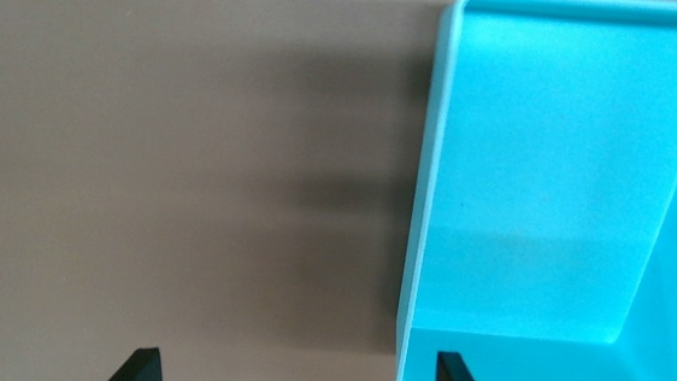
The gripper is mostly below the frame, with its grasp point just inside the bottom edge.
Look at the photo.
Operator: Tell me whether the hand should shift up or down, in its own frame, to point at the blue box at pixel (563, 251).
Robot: down
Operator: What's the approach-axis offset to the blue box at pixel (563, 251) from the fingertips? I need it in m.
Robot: 0.258 m
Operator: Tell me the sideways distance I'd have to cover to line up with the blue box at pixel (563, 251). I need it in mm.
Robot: right by 223 mm
